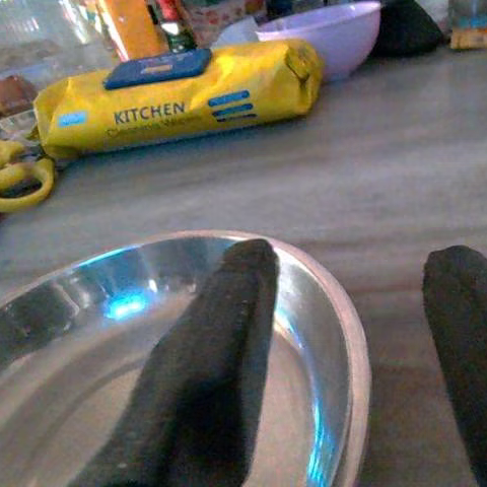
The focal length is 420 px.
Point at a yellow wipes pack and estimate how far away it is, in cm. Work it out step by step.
Location: (181, 96)
Edges: (36, 121), (322, 69)
Span in pixels = √((322 − 36)² + (121 − 69)²) = 291 px
True span ≈ 24.6 cm
Distance from the camera = focal length × true span / span in pixels = 420 × 24.6 / 291 = 35.5 cm
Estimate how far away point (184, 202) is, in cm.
27.2
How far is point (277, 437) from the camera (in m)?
0.128
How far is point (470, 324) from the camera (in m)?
0.074
